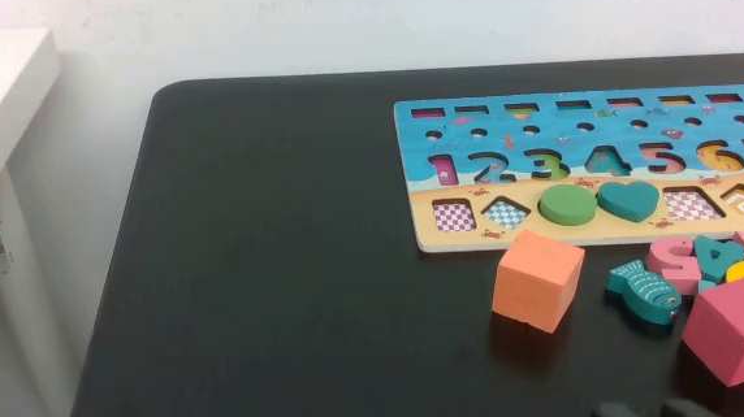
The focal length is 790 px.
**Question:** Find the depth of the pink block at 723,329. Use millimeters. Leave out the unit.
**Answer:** 393

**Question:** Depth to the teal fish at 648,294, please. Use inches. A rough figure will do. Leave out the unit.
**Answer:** 17

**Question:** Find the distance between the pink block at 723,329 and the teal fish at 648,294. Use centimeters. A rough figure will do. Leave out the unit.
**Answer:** 5

